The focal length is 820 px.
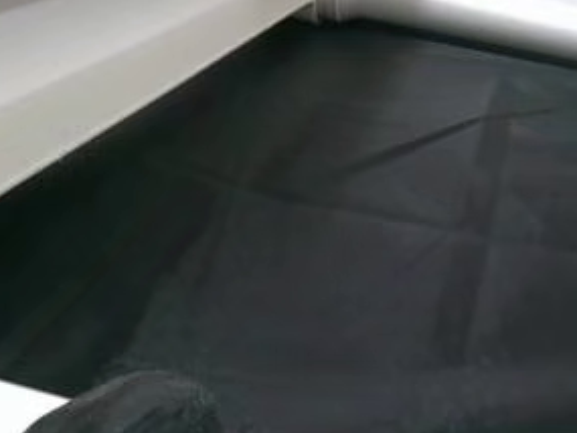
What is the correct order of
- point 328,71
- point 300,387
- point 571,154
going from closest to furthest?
point 300,387 < point 571,154 < point 328,71

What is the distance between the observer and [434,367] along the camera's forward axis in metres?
0.202

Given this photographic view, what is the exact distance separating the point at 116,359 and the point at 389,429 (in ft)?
0.218

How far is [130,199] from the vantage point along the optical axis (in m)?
0.269

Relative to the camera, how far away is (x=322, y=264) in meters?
0.243

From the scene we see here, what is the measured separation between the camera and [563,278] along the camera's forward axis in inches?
9.90

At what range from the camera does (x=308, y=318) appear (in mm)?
217

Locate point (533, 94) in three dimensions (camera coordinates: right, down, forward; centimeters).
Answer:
(13.1, -6.6, 44.0)

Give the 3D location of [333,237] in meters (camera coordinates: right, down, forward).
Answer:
(0.014, 0.007, 0.259)

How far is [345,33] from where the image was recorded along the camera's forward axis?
0.520 metres

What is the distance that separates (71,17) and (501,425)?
0.215 m

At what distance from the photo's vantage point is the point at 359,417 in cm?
18.3

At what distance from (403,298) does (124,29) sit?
0.186 metres

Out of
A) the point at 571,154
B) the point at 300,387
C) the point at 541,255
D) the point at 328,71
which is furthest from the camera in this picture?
the point at 328,71

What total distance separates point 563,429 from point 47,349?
122mm

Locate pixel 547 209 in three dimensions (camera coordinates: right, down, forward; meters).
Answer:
(0.096, -0.003, 0.300)

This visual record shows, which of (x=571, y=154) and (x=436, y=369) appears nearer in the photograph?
(x=436, y=369)

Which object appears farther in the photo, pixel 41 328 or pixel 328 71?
pixel 328 71

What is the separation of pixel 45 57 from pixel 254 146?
0.077 meters

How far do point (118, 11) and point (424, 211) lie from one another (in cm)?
15.0

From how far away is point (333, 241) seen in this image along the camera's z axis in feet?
0.840

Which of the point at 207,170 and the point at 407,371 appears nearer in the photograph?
the point at 407,371

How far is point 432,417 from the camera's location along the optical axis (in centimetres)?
18.4
